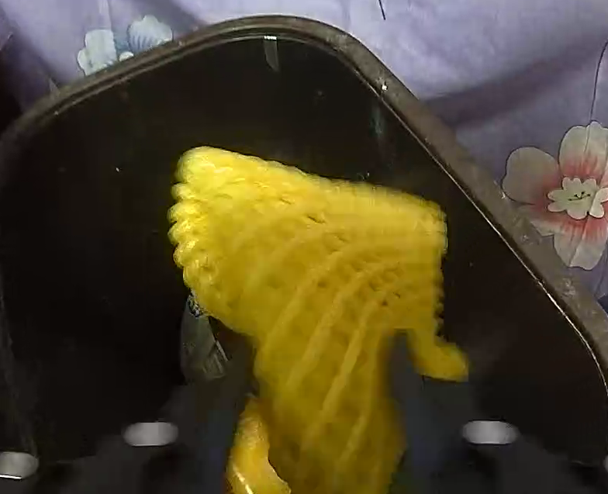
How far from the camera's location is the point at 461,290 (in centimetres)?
21.7

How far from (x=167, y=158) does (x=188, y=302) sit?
151 mm

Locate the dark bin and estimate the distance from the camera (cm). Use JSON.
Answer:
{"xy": [513, 317], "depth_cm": 18.6}

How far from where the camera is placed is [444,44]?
1.081 ft

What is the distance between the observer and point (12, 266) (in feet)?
0.613

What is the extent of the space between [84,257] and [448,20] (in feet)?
1.005

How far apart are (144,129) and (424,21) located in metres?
0.219

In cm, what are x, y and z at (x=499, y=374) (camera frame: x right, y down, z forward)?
(9.2, 6.1, 20.8)

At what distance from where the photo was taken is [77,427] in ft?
0.582

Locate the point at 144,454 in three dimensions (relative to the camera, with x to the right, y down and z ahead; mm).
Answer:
(-27, 35, 73)

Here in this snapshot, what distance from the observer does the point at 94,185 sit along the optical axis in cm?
27.0

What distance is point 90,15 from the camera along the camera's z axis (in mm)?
378

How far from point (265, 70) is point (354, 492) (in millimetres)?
231

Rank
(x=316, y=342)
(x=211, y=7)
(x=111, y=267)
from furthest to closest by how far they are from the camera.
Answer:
(x=211, y=7) → (x=111, y=267) → (x=316, y=342)

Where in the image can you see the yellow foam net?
[319,291]

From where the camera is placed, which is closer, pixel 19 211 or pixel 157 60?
pixel 19 211

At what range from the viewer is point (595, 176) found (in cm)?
36.1

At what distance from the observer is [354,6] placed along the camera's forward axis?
1.104 feet

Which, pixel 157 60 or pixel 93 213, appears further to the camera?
pixel 93 213
